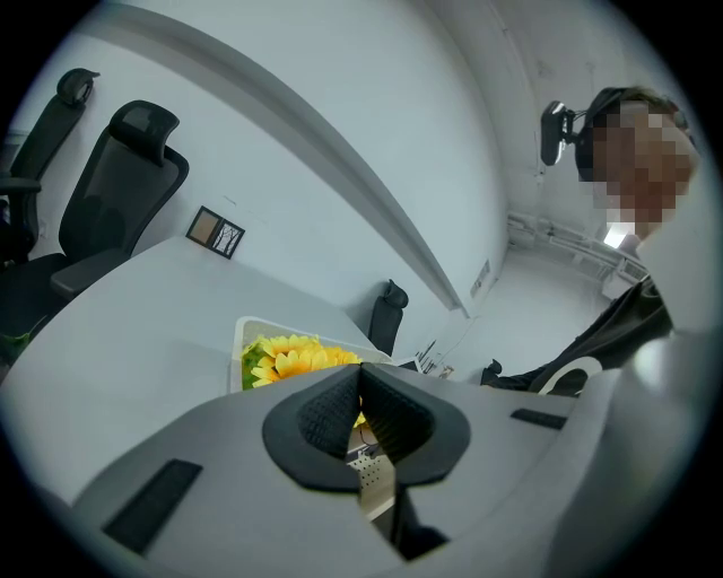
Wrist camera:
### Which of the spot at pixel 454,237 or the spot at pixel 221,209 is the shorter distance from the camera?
The spot at pixel 221,209.

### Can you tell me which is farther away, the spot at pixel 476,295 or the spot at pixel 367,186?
The spot at pixel 476,295.

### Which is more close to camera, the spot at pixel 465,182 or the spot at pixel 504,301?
The spot at pixel 465,182.

